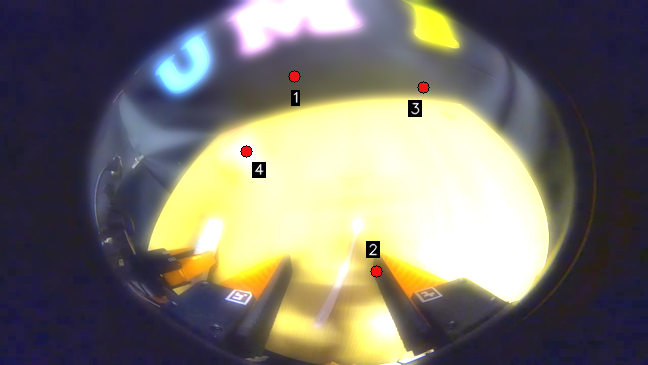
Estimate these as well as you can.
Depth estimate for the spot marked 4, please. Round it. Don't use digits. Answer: thirty-one centimetres
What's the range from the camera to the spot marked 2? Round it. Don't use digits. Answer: thirteen centimetres
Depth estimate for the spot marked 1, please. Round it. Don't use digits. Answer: forty centimetres
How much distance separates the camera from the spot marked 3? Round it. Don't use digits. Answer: thirty-seven centimetres
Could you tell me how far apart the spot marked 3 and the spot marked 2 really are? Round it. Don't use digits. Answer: sixty centimetres
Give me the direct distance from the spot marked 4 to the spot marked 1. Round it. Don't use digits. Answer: thirty-four centimetres
